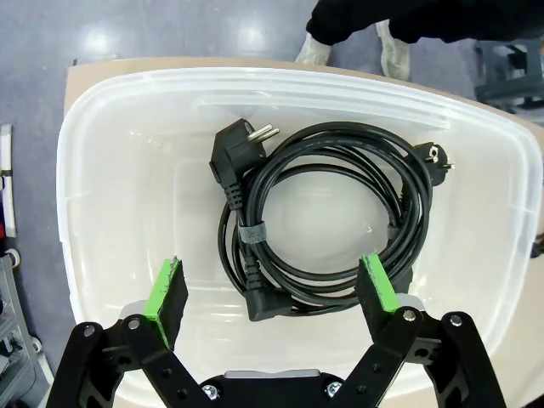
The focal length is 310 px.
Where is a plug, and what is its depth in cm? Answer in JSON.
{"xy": [239, 152], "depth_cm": 21.4}
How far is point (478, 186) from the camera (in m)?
0.236
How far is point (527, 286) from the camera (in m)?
0.343
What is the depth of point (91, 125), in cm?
14.5
